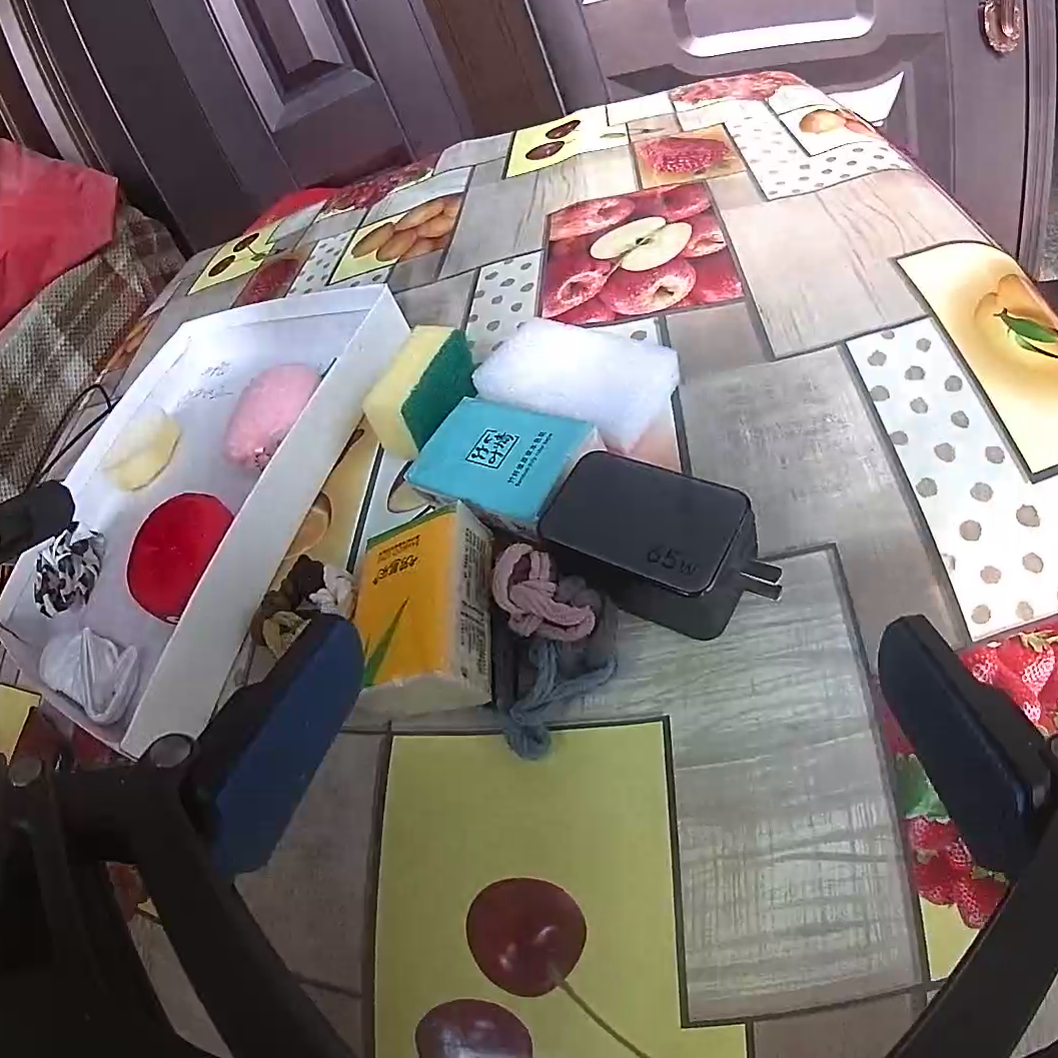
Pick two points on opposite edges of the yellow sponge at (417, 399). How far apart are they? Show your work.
Actual size ≈ 6.9 cm
Opposite edges: (384, 447), (463, 333)
Size in pixels = sqrt((463 - 384)^2 + (447 - 333)^2) = 139 px
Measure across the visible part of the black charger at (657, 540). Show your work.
Actual size ≈ 8.4 cm
Opposite edges: (552, 498), (781, 590)
Size in pixels = sqrt((781 - 552)^2 + (590 - 498)^2) = 247 px
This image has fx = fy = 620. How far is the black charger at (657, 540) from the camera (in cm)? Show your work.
Depth = focal length * actual size / size in pixels = 620 * 8.4 / 247 = 21.1 cm
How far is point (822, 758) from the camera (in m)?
0.17
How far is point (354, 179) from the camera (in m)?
0.90
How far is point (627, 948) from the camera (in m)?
0.14
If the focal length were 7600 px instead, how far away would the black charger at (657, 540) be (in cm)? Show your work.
Depth = focal length * actual size / size in pixels = 7600 * 8.4 / 247 = 258.5 cm
